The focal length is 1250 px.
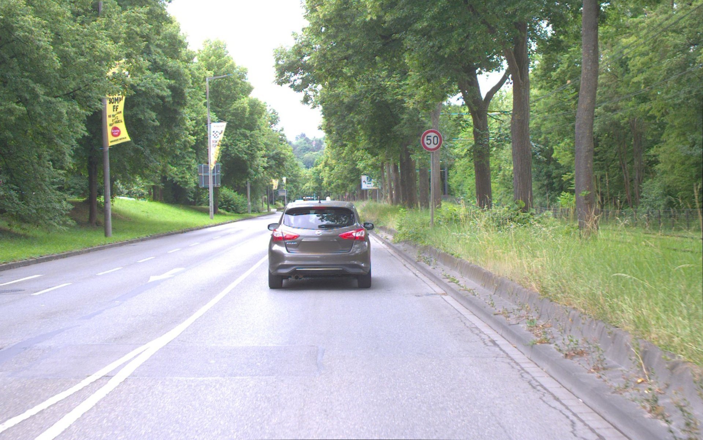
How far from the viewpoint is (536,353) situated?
40.3ft

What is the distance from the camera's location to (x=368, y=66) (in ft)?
112

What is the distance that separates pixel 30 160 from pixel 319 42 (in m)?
13.9

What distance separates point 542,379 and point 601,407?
1.75 m

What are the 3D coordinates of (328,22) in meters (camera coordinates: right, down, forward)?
(-0.57, -5.27, 34.48)

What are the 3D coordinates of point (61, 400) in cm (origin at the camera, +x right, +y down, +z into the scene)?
(-219, 140, 955)

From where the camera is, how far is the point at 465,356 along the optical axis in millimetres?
12374

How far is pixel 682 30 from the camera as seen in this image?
54.8 metres

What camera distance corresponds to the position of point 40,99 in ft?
140

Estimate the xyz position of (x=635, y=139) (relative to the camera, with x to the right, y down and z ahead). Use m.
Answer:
(17.60, -4.63, 77.01)

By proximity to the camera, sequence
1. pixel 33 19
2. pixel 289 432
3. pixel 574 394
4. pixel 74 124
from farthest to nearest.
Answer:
1. pixel 74 124
2. pixel 33 19
3. pixel 574 394
4. pixel 289 432

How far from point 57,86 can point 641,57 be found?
28.5m

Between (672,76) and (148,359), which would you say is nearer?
(148,359)

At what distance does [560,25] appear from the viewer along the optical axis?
27.6 meters

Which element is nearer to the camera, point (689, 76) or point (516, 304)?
point (516, 304)

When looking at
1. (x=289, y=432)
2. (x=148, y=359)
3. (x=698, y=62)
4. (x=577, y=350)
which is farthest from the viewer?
(x=698, y=62)

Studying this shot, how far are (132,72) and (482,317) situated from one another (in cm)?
3302

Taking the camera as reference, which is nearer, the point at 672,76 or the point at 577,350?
the point at 577,350

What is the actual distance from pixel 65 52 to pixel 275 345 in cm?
2919

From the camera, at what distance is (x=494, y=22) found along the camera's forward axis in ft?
92.0

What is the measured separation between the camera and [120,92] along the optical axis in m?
44.9

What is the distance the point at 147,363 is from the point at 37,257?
23.5 m

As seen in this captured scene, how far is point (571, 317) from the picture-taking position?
12.6 metres
